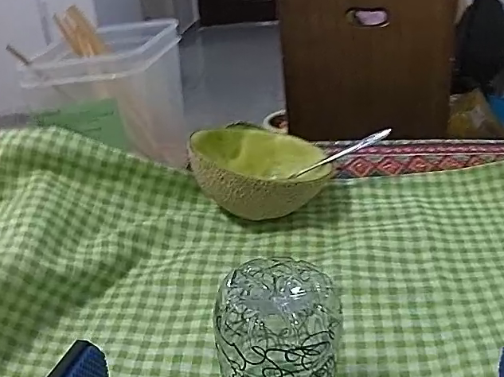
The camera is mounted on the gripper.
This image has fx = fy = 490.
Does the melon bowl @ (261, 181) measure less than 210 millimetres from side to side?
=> yes
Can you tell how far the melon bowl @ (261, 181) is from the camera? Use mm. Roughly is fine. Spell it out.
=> four hundred eighteen millimetres
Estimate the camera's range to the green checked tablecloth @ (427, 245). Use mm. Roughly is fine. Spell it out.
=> four hundred twenty-six millimetres
